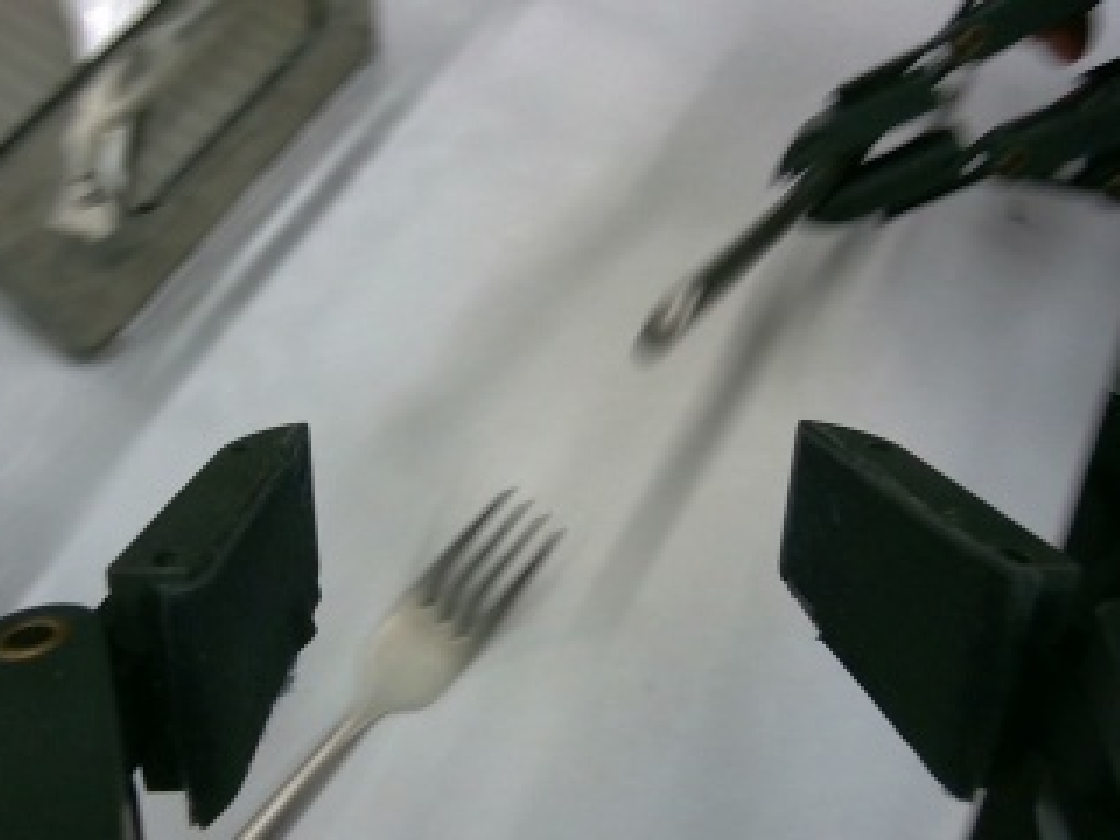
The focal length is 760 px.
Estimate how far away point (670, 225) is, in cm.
24.8
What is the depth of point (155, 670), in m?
0.07
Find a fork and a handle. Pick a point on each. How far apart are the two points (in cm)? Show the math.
Fork: pixel (439, 624), depth ≈ 19.9 cm
Handle: pixel (299, 789), depth ≈ 18.3 cm
Gap across the image ≈ 4.8 cm
Depth gap = 19.9 − 18.3 = 1.6 cm
Straight-line distance = √(gap across the image² + depth gap²) = √(4.8² + 1.6²) = 5.1 cm
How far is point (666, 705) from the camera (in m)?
0.20
